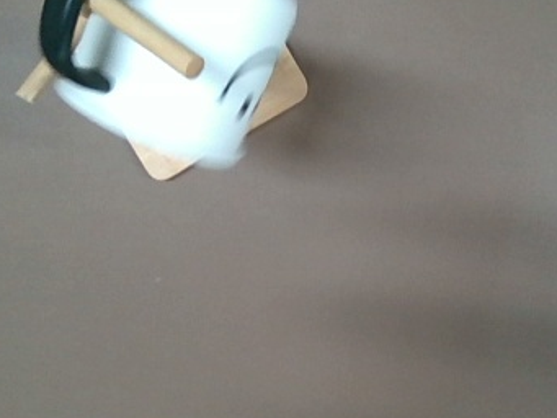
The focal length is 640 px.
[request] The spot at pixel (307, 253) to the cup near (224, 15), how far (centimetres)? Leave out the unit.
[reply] 32.4
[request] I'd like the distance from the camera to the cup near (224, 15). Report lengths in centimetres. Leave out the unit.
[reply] 28.3
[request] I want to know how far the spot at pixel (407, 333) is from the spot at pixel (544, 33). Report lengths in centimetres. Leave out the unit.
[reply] 29.7
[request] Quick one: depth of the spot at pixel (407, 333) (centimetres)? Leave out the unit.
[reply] 57.6
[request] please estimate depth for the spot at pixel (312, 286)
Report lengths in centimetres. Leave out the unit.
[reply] 58.0
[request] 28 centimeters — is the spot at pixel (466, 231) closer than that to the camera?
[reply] No
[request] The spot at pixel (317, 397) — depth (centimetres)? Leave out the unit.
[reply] 58.8
